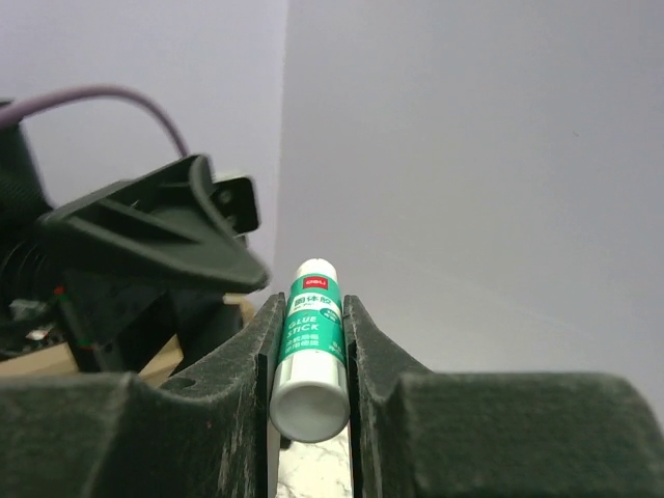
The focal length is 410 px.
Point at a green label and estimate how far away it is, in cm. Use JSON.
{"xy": [312, 327], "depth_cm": 11.3}
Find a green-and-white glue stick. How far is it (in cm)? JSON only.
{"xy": [309, 409], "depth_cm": 9.6}
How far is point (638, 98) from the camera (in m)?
0.464
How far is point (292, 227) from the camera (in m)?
0.939
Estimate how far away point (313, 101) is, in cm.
81.5
